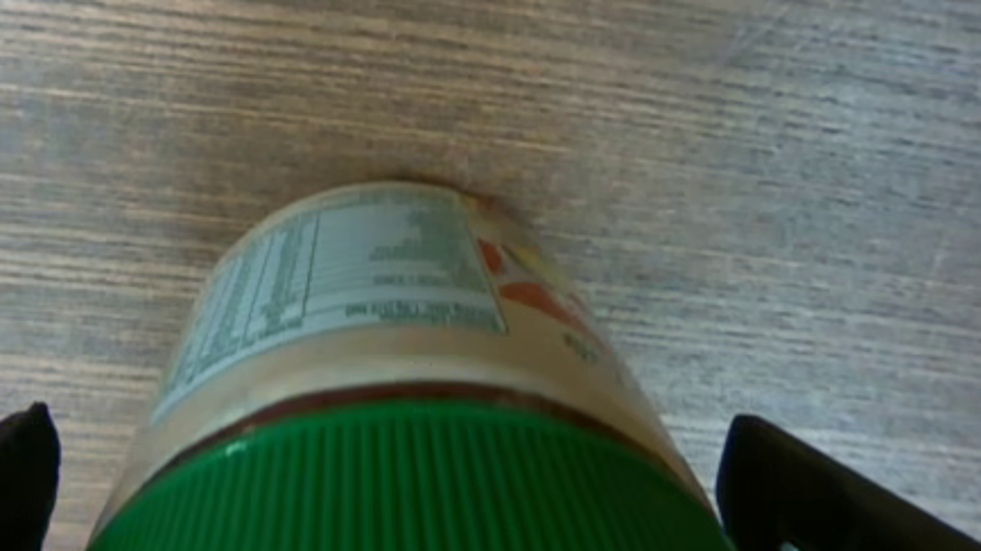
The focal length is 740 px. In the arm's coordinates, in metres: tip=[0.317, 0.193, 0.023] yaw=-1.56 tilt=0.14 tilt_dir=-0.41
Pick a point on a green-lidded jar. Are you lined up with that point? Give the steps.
Green-lidded jar: pixel (403, 439)
Where the gripper would land: (377, 323)
Error right in the image ≈ -0.001 m
Error up in the image ≈ 0.024 m (as if seen from straight overhead; perspective puts the point's pixel below the landing spot)
Image right, in the arm's axes = (cos(yaw), sin(yaw)) = (cos(-1.56), sin(-1.56)) = (0.011, -1.000)
Image up, in the arm's axes = (-sin(yaw), cos(yaw)) = (1.000, 0.011)
Move = error right × image right + error up × image up = -0.001 × (0.011, -1.000) + 0.024 × (1.000, 0.011) = (0.024, 0.001) m
Target = tip + move = (0.317, 0.193) + (0.024, 0.001) = (0.341, 0.194) m
Length of the move = √(0.024² + 0.001²) = 0.024 m
Lined up (within 0.02 m)? 0.024 ≥ 0.02, so no
